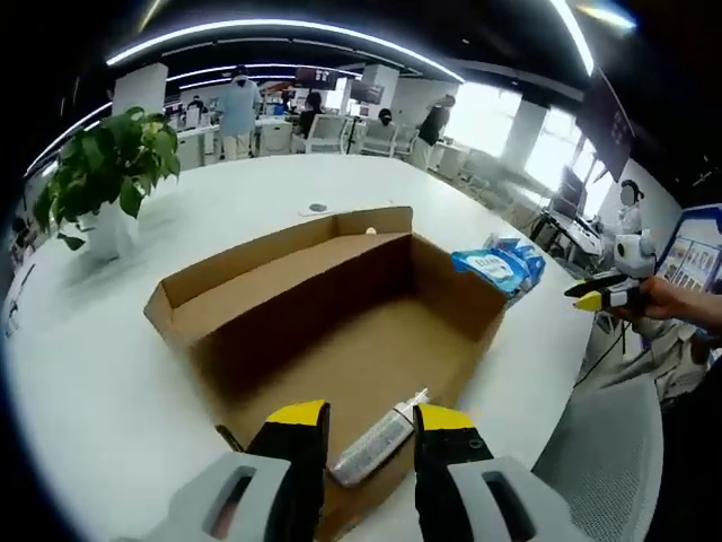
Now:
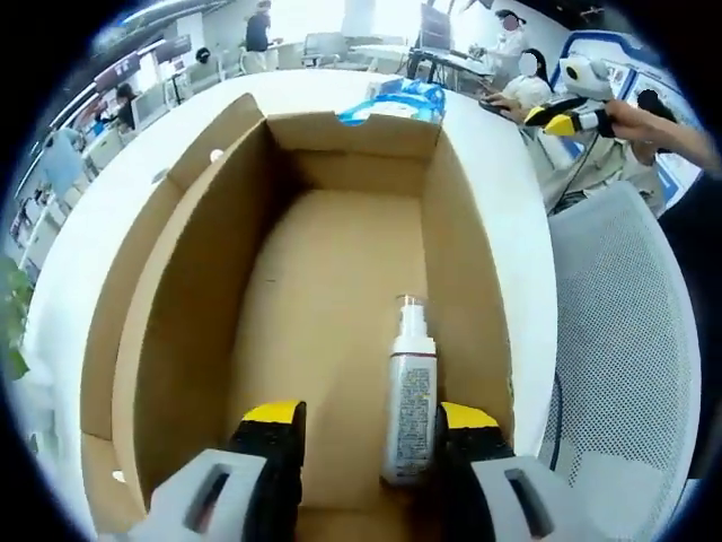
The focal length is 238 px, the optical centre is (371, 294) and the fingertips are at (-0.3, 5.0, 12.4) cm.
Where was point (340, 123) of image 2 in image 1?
[451, 263]
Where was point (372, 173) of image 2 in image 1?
[455, 307]
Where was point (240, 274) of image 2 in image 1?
[333, 318]
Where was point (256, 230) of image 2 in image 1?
[365, 299]
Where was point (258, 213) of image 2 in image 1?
[374, 288]
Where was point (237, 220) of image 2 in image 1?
[363, 285]
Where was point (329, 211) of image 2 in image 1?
[417, 316]
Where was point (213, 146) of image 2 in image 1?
[372, 224]
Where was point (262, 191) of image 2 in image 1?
[385, 277]
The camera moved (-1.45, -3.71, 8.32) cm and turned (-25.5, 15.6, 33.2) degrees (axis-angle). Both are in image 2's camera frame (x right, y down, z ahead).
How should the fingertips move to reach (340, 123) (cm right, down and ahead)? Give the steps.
Same point in image 1: (451, 263)
Lens distortion: too large to triangulate
Estimated depth ≈ 15.7 cm
Right of the camera ≈ -2.6 cm
Down from the camera ≈ -13.9 cm
Offset = (right, down, depth) - fingertips = (-2.6, -13.9, 15.7) - (-0.3, 5.0, 12.4) = (-2.3, -18.9, 3.3) cm
Between the fingers? no
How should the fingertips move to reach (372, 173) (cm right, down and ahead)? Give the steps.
Same point in image 1: (455, 307)
Lens distortion: too large to triangulate
Estimated depth ≈ 20.5 cm
Right of the camera ≈ 0.1 cm
Down from the camera ≈ -11.4 cm
Offset = (right, down, depth) - fingertips = (0.1, -11.4, 20.5) - (-0.3, 5.0, 12.4) = (0.4, -16.4, 8.1) cm
Between the fingers? no
